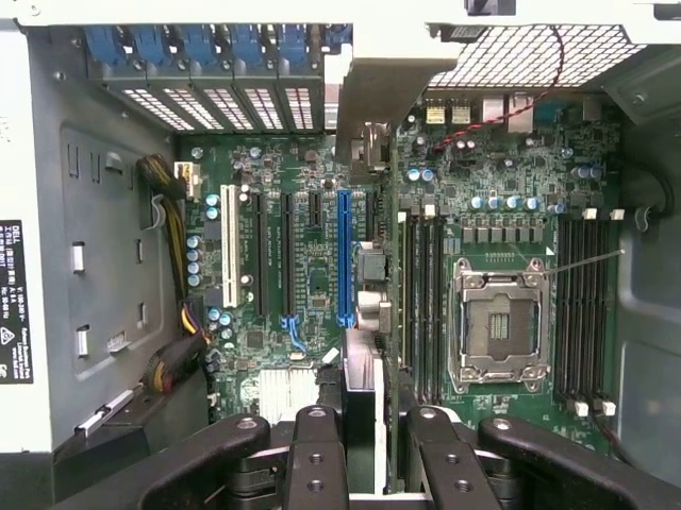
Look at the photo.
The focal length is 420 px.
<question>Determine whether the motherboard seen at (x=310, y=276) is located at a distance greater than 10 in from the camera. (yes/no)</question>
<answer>Yes</answer>
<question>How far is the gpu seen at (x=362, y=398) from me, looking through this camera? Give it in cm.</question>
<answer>About 11.7 cm</answer>
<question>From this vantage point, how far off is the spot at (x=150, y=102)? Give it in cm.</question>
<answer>About 22.3 cm</answer>
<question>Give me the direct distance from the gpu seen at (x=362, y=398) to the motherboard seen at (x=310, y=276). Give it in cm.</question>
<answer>About 19.3 cm</answer>
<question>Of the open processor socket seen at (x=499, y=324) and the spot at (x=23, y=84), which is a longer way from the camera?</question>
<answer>The open processor socket seen at (x=499, y=324)</answer>
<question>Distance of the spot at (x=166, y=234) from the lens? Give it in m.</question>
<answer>About 0.287 m</answer>
